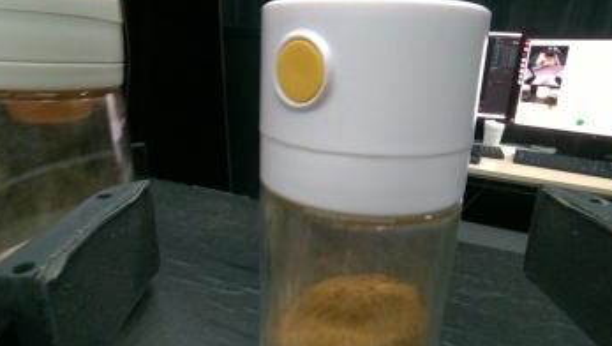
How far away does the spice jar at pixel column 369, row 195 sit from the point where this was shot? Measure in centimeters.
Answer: 8.6 cm
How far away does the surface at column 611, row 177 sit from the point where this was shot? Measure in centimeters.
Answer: 117.9 cm
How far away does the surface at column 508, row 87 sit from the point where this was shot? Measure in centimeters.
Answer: 149.3 cm
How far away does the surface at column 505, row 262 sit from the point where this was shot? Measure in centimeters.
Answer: 23.2 cm
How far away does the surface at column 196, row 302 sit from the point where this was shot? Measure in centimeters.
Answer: 17.7 cm
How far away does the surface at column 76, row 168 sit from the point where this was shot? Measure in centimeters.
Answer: 13.4 cm
